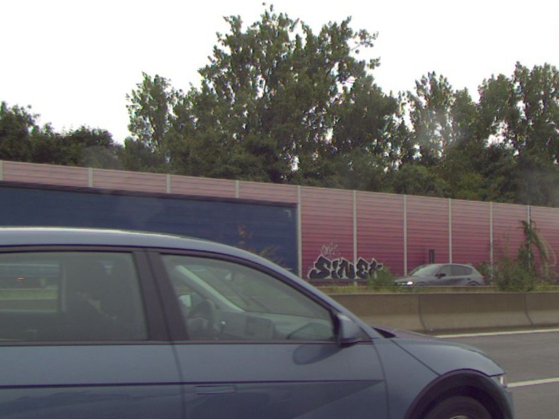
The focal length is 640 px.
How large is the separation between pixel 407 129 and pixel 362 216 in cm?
3715

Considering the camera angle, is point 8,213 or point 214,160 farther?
point 214,160

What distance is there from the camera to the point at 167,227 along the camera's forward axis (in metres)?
23.0

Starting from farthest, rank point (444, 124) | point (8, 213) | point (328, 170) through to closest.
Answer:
1. point (444, 124)
2. point (328, 170)
3. point (8, 213)

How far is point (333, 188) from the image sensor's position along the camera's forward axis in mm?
38300

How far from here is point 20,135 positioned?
111ft

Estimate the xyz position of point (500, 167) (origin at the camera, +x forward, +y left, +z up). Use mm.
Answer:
(52365, -17628, 3166)

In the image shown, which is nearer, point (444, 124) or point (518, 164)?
point (518, 164)

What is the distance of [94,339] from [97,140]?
3544cm

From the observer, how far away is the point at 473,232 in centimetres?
4451

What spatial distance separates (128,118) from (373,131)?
29420 millimetres

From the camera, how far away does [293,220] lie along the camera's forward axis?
2585cm

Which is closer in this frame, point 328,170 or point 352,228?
point 352,228

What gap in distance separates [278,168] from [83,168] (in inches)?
672

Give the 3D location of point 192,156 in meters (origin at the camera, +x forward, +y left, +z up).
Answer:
(38.87, 5.31, 3.05)

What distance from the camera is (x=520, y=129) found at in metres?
78.2

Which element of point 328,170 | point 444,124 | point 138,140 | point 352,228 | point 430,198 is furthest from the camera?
point 444,124

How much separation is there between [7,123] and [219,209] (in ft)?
49.6

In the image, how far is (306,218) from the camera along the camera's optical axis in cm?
2619

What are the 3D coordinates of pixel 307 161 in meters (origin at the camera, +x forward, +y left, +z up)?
(47.08, -1.99, 3.31)

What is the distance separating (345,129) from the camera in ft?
260

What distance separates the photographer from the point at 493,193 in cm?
4672

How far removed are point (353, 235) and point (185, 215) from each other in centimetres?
1750
